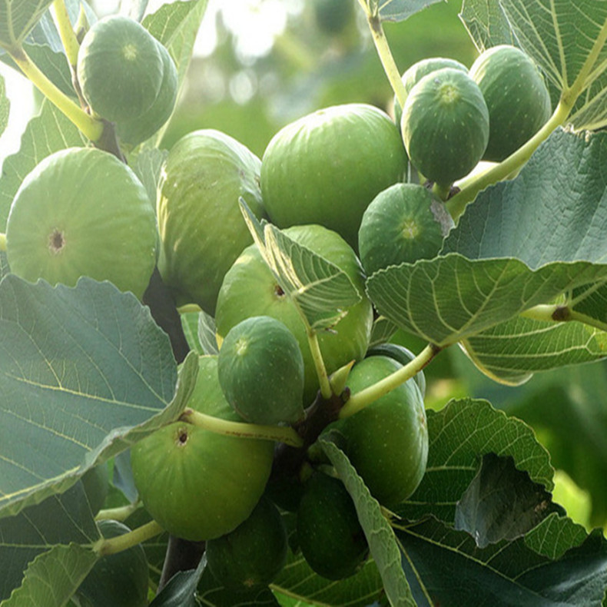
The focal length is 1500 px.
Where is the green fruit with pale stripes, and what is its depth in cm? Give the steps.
Position in the image: (201, 468)
Opposite edges: (189, 539), (215, 357)
Size in pixels = √((215 − 189)² + (539 − 357)²) = 184 px
Physical size ≈ 5.5 cm
Depth = focal length × physical size ÷ size in pixels = 1500 × 5.5 ÷ 184 = 44.8 cm
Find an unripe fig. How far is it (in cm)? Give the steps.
Position in the image: (204, 213)
Opposite edges: (189, 303), (218, 131)
Size in pixels = √((218 − 189)² + (303 − 131)²) = 174 px
Physical size ≈ 5.8 cm
Depth = focal length × physical size ÷ size in pixels = 1500 × 5.8 ÷ 174 = 50.0 cm
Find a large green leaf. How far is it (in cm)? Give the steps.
Position in the image: (466, 452)
Opposite edges: (396, 509), (525, 425)
Size in pixels = √((525 − 396)² + (509 − 425)²) = 154 px
Physical size ≈ 5.5 cm
Depth = focal length × physical size ÷ size in pixels = 1500 × 5.5 ÷ 154 = 53.6 cm
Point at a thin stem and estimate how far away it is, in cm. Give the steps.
Position in the image: (506, 163)
Opposite edges: (449, 210), (571, 106)
Size in pixels = √((571 − 449)² + (210 − 106)²) = 160 px
Physical size ≈ 5.0 cm
Depth = focal length × physical size ÷ size in pixels = 1500 × 5.0 ÷ 160 = 46.9 cm
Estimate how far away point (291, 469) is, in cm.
46.8
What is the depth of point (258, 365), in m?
0.42
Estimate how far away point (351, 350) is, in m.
0.46
